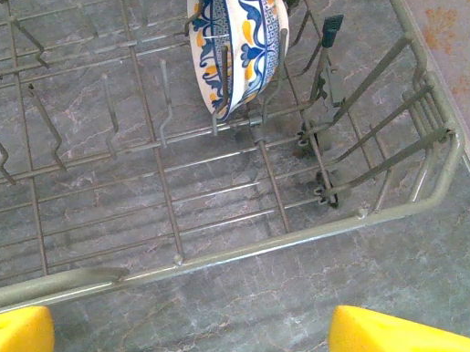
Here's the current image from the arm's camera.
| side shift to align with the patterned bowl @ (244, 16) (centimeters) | 3.3 right |
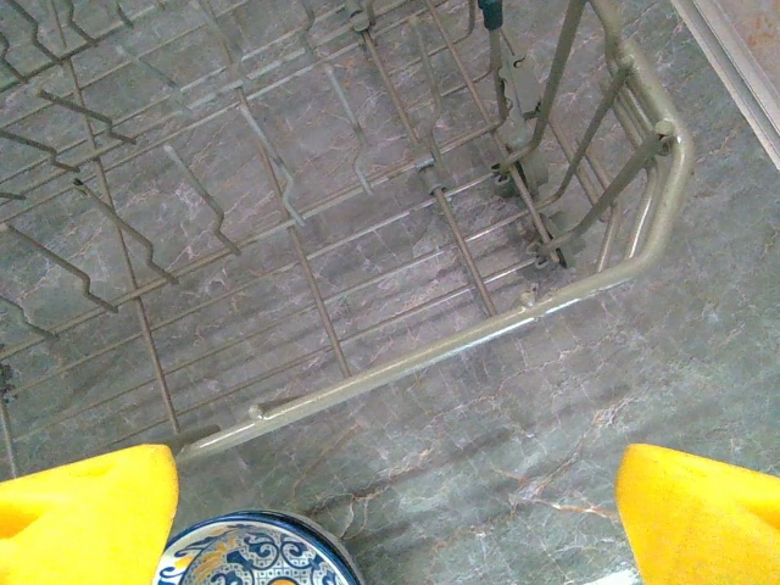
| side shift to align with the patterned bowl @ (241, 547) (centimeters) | 7.9 left |
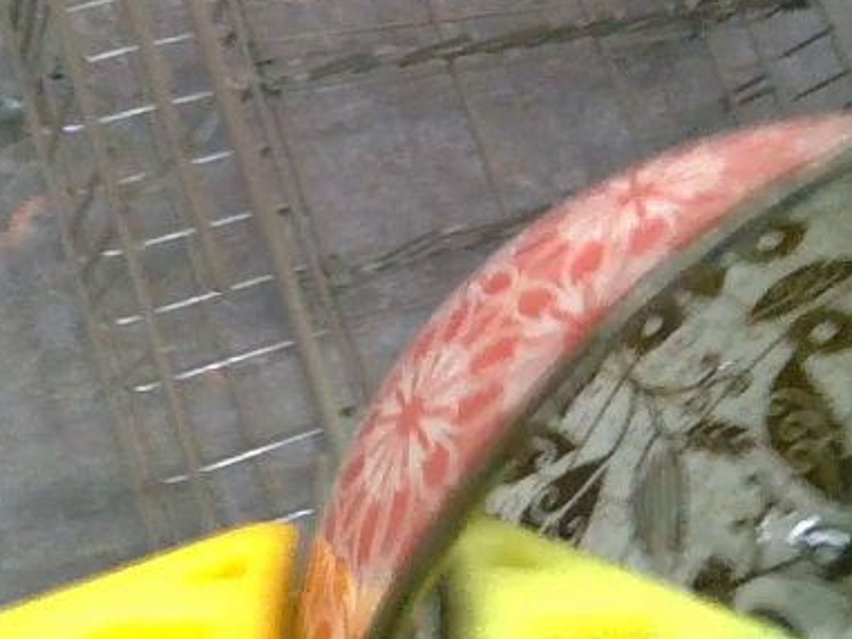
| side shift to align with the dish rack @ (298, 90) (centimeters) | 3.5 left |
